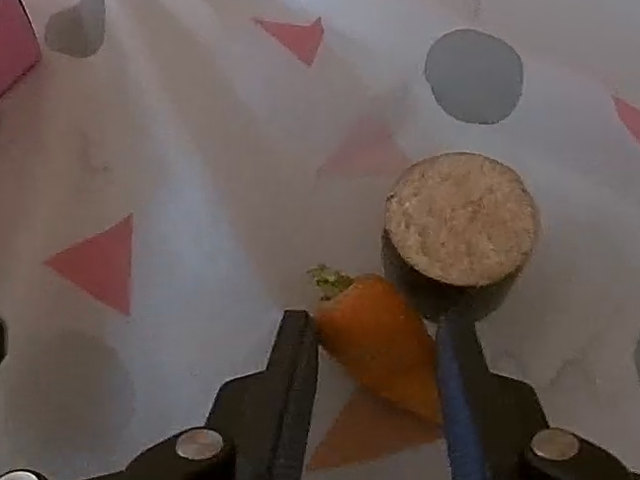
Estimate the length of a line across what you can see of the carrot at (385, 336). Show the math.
Actual size ≈ 1.8 cm
Edges: (349, 373), (413, 309)
Apparent size = √((413 − 349)² + (373 − 309)²) = 91 px
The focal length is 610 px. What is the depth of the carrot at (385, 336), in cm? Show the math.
Depth = focal length × actual size / apparent size = 610 × 1.8 / 91 = 12.1 cm
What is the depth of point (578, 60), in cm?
20.1
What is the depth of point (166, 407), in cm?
12.8
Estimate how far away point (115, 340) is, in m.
0.135
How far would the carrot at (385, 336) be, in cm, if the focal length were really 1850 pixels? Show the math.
Depth = focal length × actual size / apparent size = 1850 × 1.8 / 91 = 36.6 cm
